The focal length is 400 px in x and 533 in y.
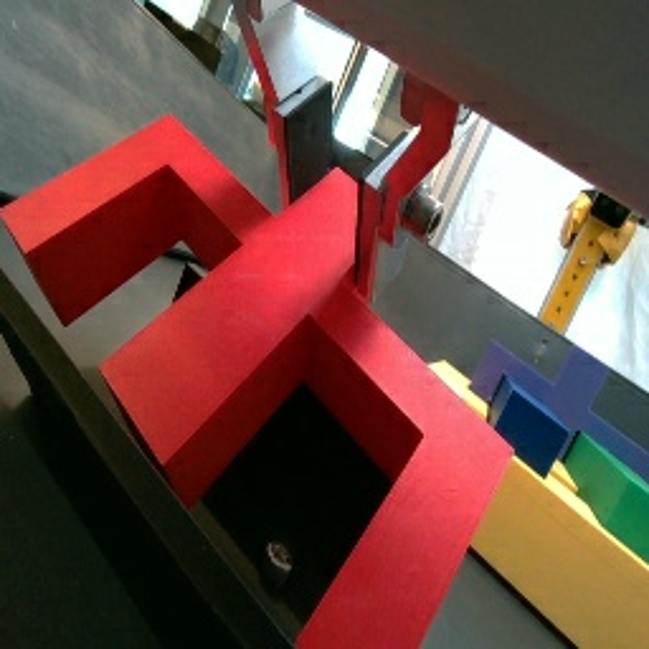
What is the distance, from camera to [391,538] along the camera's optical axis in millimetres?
92

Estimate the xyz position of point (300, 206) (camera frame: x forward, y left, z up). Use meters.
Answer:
(0.141, 0.006, 0.031)

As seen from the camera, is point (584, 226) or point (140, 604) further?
point (584, 226)

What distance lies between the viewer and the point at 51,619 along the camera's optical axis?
0.092m

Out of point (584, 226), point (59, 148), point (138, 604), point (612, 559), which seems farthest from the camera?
point (584, 226)

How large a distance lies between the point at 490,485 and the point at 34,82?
0.339m

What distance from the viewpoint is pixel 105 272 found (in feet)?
0.478

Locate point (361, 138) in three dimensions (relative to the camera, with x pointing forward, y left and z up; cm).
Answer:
(298.5, -33.1, 105.5)

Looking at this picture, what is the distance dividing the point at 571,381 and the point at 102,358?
0.376 meters

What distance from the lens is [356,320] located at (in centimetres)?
12.1

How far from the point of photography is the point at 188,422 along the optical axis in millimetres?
101

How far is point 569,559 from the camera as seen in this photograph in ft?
0.741

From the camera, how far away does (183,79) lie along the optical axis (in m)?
0.447

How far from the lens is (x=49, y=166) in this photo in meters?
0.271

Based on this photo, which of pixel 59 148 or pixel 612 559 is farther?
pixel 59 148

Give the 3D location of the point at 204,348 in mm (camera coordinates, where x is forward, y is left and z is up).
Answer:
(111, 32, -5)

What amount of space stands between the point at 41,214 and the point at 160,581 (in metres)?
0.095

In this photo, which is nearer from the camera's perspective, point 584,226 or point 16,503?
point 16,503

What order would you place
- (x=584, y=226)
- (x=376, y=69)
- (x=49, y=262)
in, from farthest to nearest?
(x=376, y=69), (x=584, y=226), (x=49, y=262)

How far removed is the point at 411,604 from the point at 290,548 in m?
0.070

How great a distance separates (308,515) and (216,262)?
8.2 cm

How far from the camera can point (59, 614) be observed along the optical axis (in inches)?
3.71
